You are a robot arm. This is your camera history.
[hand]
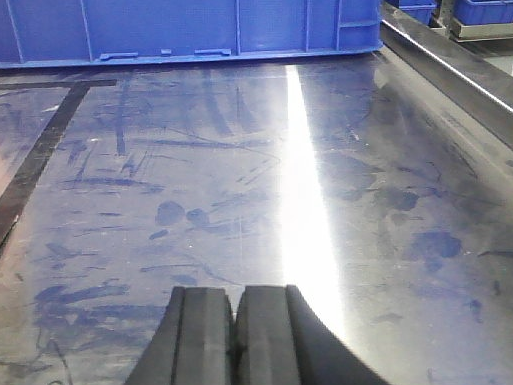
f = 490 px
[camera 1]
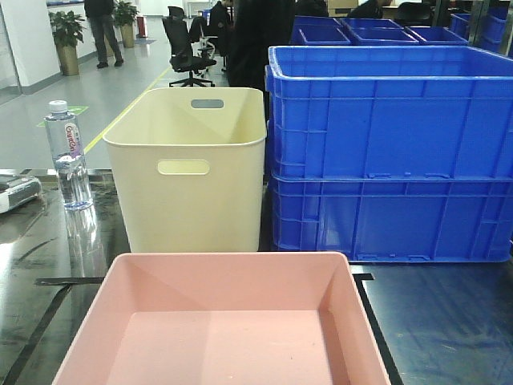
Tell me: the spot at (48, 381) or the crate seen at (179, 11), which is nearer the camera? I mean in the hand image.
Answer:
spot at (48, 381)
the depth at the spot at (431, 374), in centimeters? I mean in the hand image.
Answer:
17.7
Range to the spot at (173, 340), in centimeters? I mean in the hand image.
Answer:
9.0
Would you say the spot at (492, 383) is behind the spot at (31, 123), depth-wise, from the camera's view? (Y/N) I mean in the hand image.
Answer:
N.
